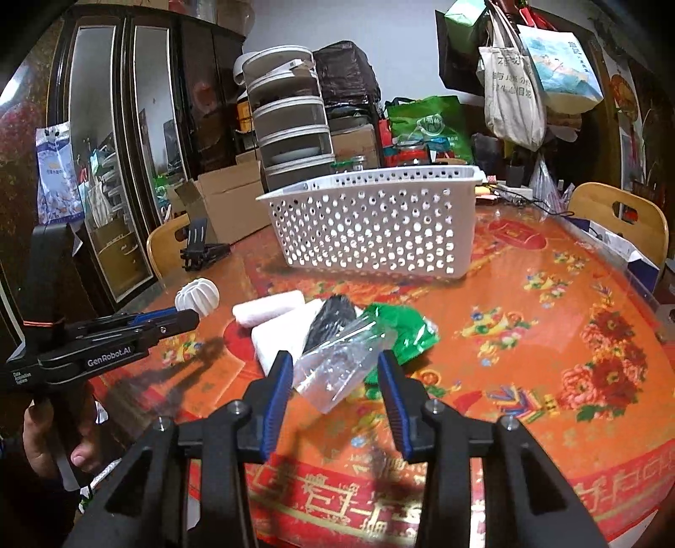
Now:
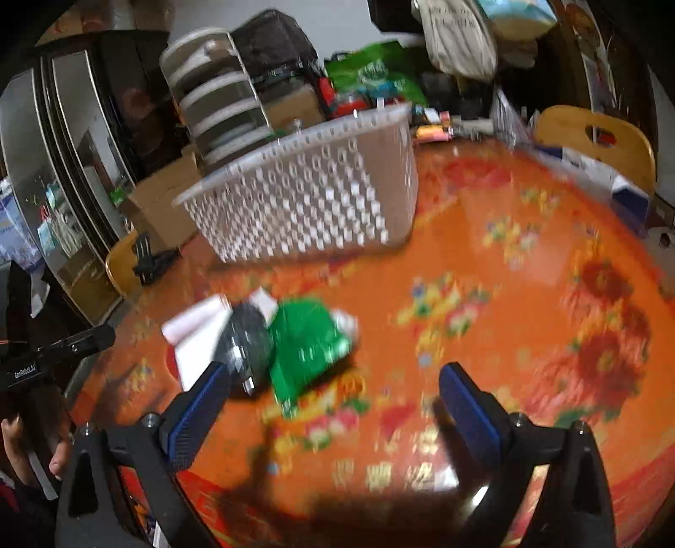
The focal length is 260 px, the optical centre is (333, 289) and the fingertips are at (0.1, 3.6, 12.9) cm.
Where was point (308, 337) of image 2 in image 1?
[405, 332]
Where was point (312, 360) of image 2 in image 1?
[407, 350]
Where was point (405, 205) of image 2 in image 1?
[469, 247]
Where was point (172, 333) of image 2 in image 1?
[248, 316]
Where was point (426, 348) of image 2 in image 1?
[486, 355]
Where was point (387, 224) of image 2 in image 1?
[455, 261]
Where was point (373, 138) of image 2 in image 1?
[460, 187]
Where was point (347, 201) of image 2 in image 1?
[428, 235]
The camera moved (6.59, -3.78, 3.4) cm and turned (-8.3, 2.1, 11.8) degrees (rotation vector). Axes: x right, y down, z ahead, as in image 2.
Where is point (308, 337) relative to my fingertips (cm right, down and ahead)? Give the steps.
In image 1: (405, 332)
Lens distortion: small
Without the rotation = (405, 332) rotated by (8.3, -2.1, -11.8) degrees = (398, 280)
Disparity in x = 398 - 308 = 90 px
Pixels from centre = 398 - 333 = 65 px
Depth = (focal length * move right - pixels from centre * move ahead) / disparity = (260 * 6.59 - 65 * 3.4) / 90 = (1713.4 - 221) / 90 = 1492.4 / 90 = 16.6 cm
Right of the camera = (x - centre x) * depth / focal length = (308 - 333) * 16.6 / 260 = -1.6 cm
Down from the camera = (y - centre y) * depth / focal length = (337 - 289) * 16.6 / 260 = 3.1 cm
Offset = (right, down, depth) - fingertips = (-1.6, 3.1, 16.6) - (0.1, 3.6, 12.9) = (-1.7, -0.5, 3.7) cm
Between the fingers? no
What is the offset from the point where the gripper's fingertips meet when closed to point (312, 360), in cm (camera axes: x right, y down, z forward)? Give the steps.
In image 1: (407, 350)
Lens distortion: small
Without the rotation = (407, 350) rotated by (8.3, -2.1, -11.8) degrees = (402, 296)
Disparity in x = 402 - 312 = 90 px
Pixels from centre = 402 - 333 = 69 px
Depth = (focal length * move right - pixels from centre * move ahead) / disparity = (260 * 6.59 - 69 * 3.4) / 90 = (1713.4 - 234.6) / 90 = 1478.8 / 90 = 16.4 cm
Right of the camera = (x - centre x) * depth / focal length = (312 - 333) * 16.4 / 260 = -1.3 cm
Down from the camera = (y - centre y) * depth / focal length = (360 - 289) * 16.4 / 260 = 4.5 cm
Offset = (right, down, depth) - fingertips = (-1.3, 4.5, 16.4) - (0.1, 3.6, 12.9) = (-1.4, 0.9, 3.5) cm
Between the fingers? no
